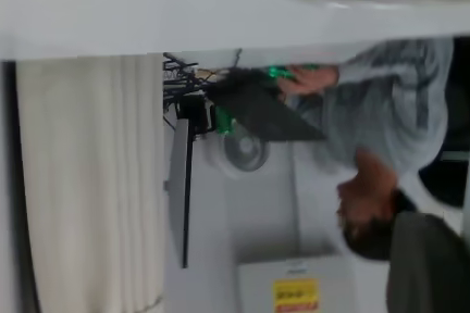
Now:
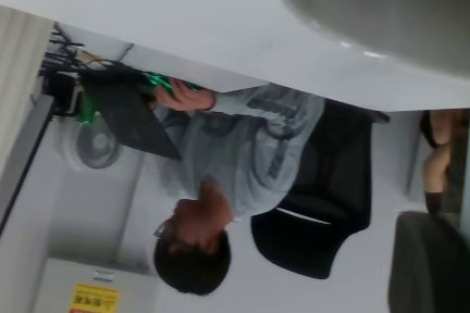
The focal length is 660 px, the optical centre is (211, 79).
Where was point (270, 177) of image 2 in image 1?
[421, 129]
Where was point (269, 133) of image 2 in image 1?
[404, 86]
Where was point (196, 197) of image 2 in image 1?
[354, 170]
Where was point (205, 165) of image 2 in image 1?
[352, 137]
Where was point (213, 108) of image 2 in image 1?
[339, 80]
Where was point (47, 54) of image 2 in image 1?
[168, 82]
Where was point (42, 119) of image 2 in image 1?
[185, 141]
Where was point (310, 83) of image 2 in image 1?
[418, 27]
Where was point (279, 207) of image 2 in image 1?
[444, 153]
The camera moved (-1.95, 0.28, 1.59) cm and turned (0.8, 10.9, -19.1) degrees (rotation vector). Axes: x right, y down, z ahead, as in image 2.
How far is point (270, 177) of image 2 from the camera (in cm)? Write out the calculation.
In image 1: (421, 129)
Lens distortion: small
Corrected for the turn = (421, 129) rotated by (-0.8, -10.9, 19.1) degrees = (264, 179)
Disparity in x = 264 - 270 = -6 px, too small to triangulate
Depth by eye ≈ 187.5 cm
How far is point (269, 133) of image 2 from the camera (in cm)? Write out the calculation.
In image 1: (404, 86)
Lens distortion: small
Corrected for the turn = (404, 86) rotated by (-0.8, -10.9, 19.1) degrees = (262, 135)
Disparity in x = 262 - 269 = -7 px, too small to triangulate
Depth by eye ≈ 185.8 cm
